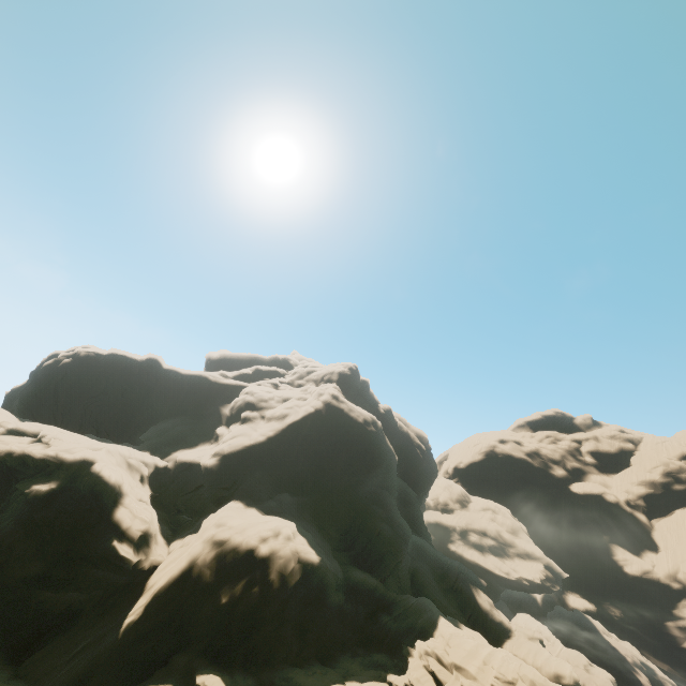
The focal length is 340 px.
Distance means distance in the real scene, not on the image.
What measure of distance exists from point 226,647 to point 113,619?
7.09 meters

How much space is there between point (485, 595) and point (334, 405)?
29.0 m

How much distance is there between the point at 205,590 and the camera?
2120 cm

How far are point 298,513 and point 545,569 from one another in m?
64.7

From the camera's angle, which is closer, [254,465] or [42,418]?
[254,465]

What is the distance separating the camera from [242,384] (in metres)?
50.2

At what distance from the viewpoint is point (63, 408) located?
42500 millimetres

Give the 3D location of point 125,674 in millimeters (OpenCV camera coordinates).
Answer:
(-11312, 17288, 17875)

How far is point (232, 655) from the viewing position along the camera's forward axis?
19.5 m

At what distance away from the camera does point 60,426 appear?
42.3 metres

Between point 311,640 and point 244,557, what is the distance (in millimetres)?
7260

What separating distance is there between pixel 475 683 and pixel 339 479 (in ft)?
69.0

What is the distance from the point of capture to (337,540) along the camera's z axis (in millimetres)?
33562

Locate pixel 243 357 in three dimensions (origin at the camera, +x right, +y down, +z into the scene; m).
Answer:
(-19.49, 2.85, 67.44)

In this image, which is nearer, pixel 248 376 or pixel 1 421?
pixel 1 421

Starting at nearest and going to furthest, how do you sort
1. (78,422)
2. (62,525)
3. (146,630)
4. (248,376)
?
(146,630) → (62,525) → (78,422) → (248,376)

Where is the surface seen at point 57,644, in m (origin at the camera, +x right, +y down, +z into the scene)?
(-17.80, 18.80, 21.38)

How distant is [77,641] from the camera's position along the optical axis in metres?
20.3

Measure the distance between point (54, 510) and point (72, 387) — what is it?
1090 inches

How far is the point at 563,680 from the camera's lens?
3228cm

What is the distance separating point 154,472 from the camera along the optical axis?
31516 mm

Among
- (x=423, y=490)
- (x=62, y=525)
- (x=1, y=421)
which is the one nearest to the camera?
(x=62, y=525)

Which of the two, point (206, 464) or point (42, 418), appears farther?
point (42, 418)
